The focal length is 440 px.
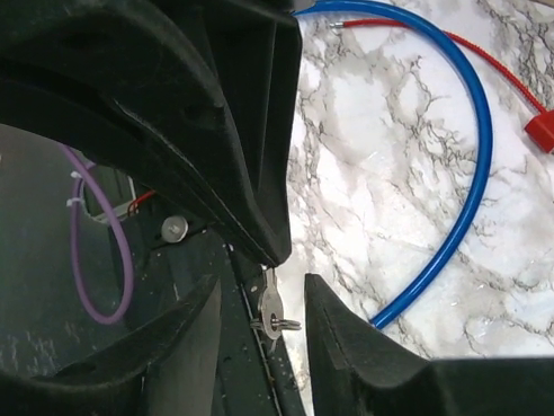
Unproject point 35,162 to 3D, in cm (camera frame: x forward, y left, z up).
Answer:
(54.9, 30.0, 5.6)

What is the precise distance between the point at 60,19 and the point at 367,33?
18.41 inches

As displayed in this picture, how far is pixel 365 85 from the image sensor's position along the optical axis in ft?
1.511

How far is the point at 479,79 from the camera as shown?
1.378 feet

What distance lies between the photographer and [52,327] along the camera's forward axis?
0.461 metres

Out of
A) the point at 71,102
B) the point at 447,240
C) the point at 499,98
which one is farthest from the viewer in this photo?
the point at 499,98

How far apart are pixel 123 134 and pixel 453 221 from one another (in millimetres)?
344

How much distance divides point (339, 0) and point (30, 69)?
1.550 feet

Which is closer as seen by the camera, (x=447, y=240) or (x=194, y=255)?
(x=447, y=240)

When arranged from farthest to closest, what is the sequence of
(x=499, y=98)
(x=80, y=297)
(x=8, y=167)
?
1. (x=8, y=167)
2. (x=80, y=297)
3. (x=499, y=98)

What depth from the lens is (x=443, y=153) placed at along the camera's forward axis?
1.349 feet

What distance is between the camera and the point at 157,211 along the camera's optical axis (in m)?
0.471

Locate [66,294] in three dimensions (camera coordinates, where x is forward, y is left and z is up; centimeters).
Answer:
(47.1, 22.6, -9.3)

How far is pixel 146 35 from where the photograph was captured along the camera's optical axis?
71mm

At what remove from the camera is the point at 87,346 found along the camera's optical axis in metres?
0.442

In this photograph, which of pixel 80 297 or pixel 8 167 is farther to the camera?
pixel 8 167

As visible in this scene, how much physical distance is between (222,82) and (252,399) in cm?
32.5

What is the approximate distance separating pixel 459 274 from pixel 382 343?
31.5 cm

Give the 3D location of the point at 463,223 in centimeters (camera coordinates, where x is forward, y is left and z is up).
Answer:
(37.4, -15.9, -1.4)

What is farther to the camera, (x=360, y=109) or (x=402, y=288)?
(x=360, y=109)

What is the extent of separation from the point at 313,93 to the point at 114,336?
12.75 inches

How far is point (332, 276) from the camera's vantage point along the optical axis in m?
0.399

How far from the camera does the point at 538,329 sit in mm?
339
